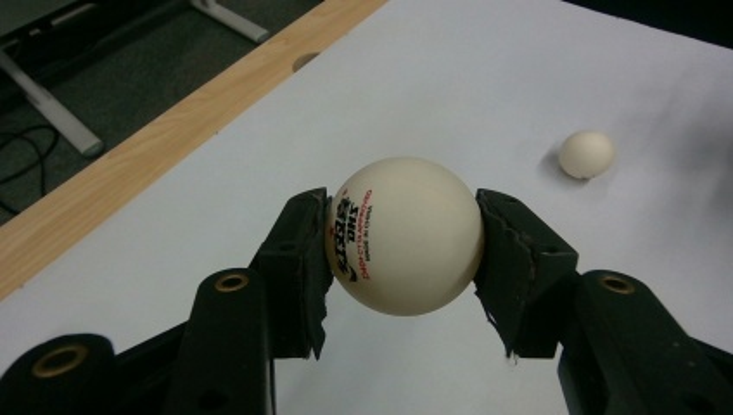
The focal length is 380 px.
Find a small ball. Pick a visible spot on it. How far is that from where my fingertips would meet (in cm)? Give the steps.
Where the fingertips would meet: pixel (398, 232), depth ≈ 11.4 cm
Small ball: pixel (585, 154), depth ≈ 29.3 cm
Forward = object depth - fingertip depth = 29.3 - 11.4 = 17.9 cm
Right of the fingertips ≈ 16.2 cm
Down from the fingertips ≈ -4.9 cm
Straight-line distance = √(forward² + right² + down²) = √(17.9² + 16.2² + (-4.9)²) = 24.6 cm
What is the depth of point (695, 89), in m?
0.369
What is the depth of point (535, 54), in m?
0.411
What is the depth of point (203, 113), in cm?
42.0
